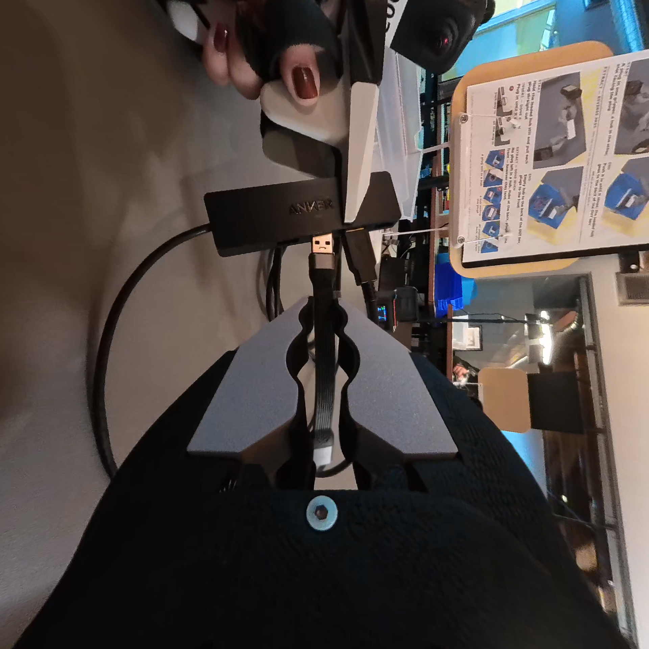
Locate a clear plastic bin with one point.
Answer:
(400, 140)

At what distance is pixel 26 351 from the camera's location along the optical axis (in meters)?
0.106

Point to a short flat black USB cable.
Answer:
(325, 368)

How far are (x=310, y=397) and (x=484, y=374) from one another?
161.9 cm

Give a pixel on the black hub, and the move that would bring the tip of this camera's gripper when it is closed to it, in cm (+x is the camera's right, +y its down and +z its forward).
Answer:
(273,214), offset (-2.7, -4.6, -0.7)

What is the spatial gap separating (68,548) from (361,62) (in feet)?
0.853

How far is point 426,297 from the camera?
6.550 ft

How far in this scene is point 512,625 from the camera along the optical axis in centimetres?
3.8

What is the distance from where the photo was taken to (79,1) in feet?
0.392

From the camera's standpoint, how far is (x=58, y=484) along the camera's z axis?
0.378 feet

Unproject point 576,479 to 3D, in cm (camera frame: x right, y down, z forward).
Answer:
(275.1, 169.8, 297.6)

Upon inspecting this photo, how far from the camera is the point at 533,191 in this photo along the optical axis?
0.474m

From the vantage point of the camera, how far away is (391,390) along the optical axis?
8.1 centimetres

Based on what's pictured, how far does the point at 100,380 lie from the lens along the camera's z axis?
0.125m

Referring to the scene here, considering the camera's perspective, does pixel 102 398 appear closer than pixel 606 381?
Yes

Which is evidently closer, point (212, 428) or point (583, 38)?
point (212, 428)

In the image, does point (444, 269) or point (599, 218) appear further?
point (444, 269)

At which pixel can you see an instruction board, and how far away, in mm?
(561, 158), 455 mm

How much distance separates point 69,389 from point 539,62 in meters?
0.688

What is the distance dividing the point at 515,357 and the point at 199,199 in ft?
13.809

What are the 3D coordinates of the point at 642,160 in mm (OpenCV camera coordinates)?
(515, -266, 442)
